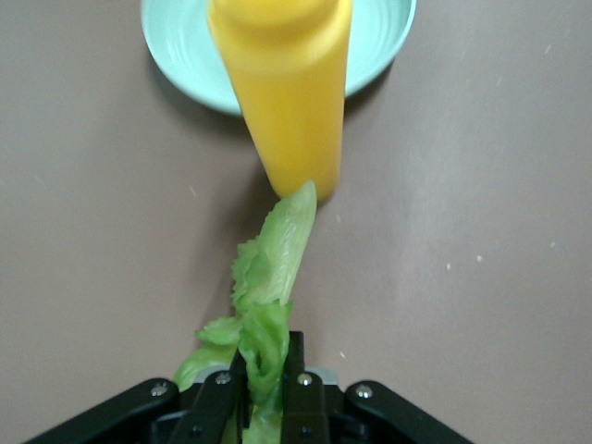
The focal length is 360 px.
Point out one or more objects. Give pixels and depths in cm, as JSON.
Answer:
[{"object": "bottle", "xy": [282, 88], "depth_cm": 11.9}, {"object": "lettuce", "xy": [264, 296], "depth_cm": 15.7}]

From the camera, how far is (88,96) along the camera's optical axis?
27.7 cm

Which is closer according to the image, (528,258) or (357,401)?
(357,401)

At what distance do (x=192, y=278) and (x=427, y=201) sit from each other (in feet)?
0.522

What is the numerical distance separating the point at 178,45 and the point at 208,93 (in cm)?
5.4

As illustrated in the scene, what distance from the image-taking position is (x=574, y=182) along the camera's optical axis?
22.9 centimetres

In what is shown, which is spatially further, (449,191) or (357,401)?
(449,191)

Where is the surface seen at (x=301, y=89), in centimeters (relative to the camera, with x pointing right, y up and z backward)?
(0.1, 4.6, -12.2)

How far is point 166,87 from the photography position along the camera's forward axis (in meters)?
0.274

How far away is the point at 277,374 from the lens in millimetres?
125

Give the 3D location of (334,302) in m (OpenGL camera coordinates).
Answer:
(0.022, -0.048, -0.217)

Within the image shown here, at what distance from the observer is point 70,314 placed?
0.744 feet

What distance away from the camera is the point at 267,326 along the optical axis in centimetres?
13.8

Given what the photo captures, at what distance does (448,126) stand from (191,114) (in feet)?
0.607

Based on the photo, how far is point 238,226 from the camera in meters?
0.236

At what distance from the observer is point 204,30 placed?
27.7 cm

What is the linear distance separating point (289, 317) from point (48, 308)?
157 millimetres

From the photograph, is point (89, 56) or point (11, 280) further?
point (89, 56)
